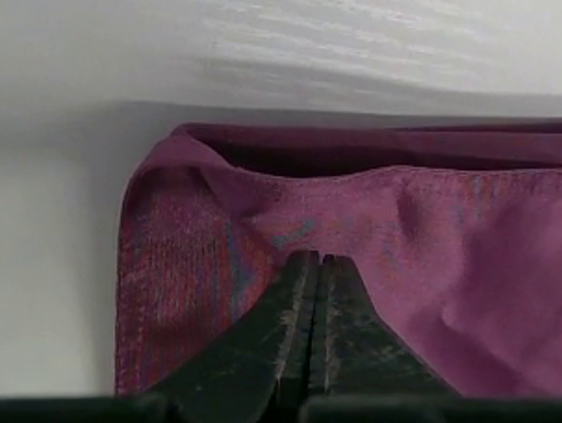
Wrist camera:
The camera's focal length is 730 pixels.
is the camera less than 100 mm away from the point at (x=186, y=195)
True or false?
false
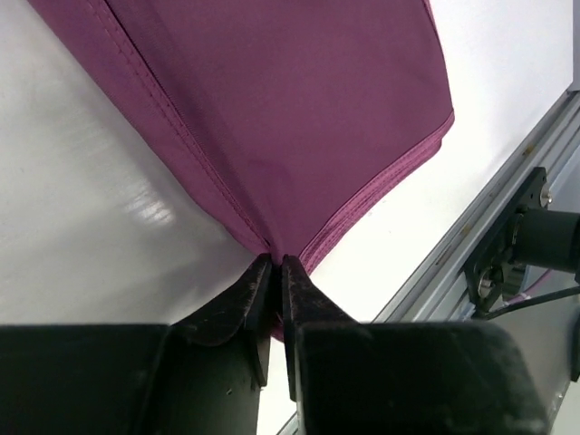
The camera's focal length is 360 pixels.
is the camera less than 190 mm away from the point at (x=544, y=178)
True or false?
false
